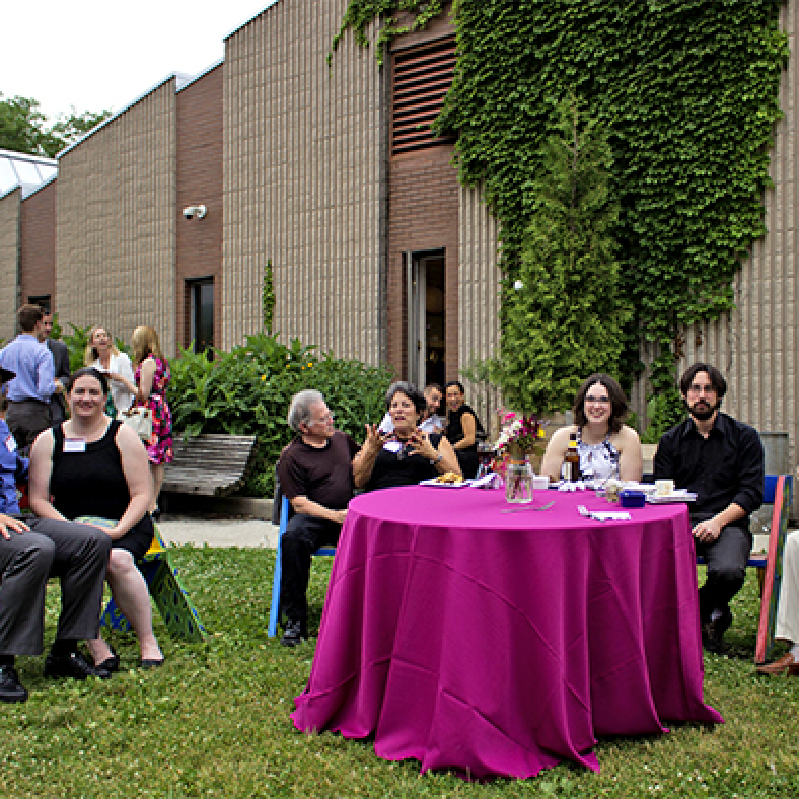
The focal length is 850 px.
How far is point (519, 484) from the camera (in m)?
4.023
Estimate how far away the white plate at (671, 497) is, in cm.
419.1
